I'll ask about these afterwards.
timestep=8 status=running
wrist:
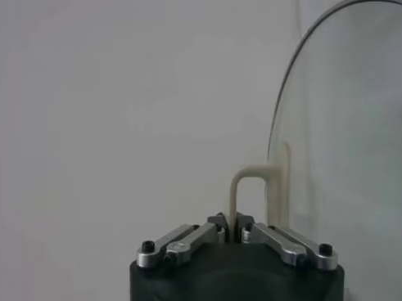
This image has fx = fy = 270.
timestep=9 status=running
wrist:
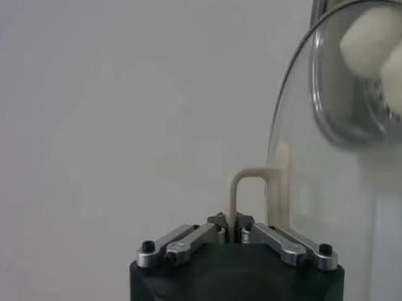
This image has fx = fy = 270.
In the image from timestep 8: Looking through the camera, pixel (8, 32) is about 55.8 centimetres away.
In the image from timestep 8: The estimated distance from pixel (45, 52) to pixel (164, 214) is 40.4 centimetres.
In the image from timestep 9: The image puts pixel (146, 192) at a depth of 55.2 centimetres.
